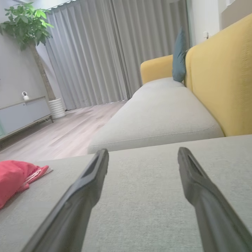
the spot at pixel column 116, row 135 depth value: 0.7 m
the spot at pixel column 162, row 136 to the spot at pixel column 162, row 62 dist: 2.4 m
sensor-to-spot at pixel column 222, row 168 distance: 0.3 m
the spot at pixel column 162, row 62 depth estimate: 2.7 m
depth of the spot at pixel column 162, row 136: 0.6 m
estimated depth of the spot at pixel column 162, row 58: 2.8 m
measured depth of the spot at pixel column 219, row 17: 1.5 m
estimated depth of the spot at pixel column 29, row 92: 3.3 m
